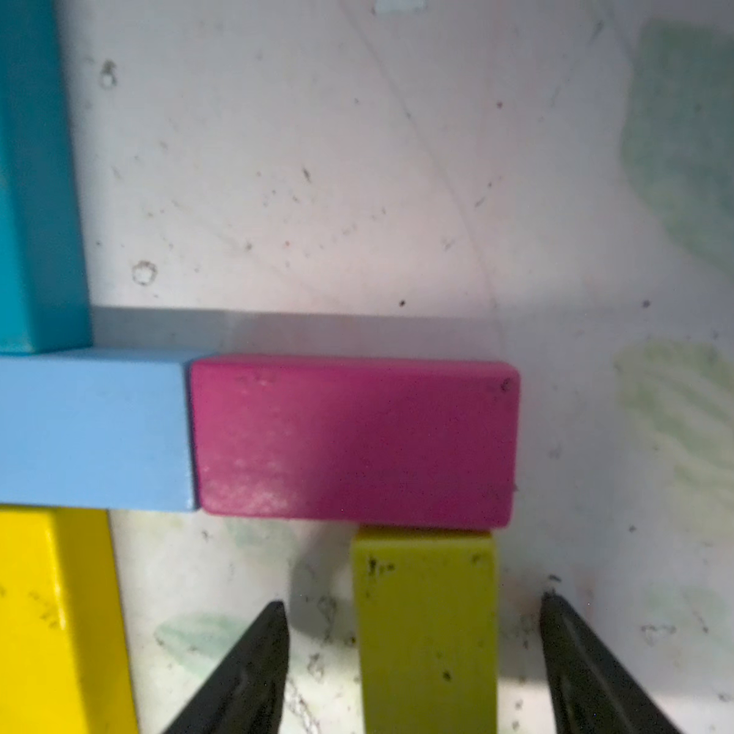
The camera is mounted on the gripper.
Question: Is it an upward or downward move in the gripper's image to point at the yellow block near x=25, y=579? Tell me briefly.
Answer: Up from the camera's view.

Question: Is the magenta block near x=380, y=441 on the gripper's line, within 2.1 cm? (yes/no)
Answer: no

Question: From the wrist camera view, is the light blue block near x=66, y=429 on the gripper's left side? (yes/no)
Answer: yes

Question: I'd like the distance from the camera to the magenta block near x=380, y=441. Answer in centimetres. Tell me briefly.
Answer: 7.5 cm from the camera.

